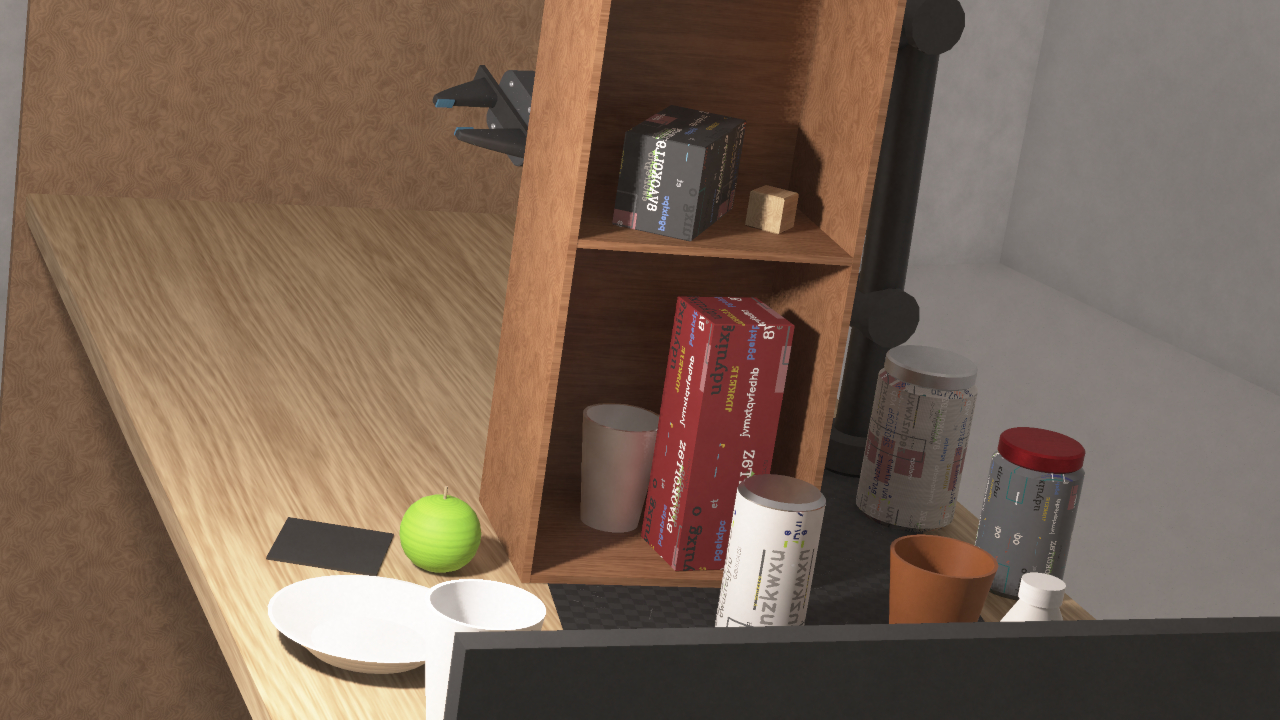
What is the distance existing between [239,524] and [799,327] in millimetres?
470

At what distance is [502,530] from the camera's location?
2038 millimetres

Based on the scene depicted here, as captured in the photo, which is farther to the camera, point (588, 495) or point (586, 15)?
point (588, 495)

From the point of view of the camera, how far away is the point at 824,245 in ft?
6.479

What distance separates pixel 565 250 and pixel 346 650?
0.336 meters

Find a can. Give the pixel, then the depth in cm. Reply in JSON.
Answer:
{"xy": [771, 552], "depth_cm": 187.7}

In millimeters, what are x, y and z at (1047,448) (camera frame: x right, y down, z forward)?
(327, 71, 2060)

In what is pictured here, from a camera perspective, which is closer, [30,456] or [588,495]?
[588,495]

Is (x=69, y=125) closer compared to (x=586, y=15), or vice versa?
(x=586, y=15)

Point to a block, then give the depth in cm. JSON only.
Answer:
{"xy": [771, 209], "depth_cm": 198.3}

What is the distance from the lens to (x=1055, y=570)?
2079 mm

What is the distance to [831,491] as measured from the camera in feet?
7.424

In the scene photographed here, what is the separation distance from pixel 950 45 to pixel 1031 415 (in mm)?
3513

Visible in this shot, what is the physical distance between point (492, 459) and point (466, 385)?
12.68 inches

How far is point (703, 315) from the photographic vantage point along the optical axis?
1975 mm

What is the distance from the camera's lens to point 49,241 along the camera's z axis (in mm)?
2645

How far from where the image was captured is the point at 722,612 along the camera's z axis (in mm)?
1913

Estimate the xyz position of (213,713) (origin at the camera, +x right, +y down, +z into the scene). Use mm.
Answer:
(-514, 426, 3091)

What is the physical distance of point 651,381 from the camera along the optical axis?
6.974ft
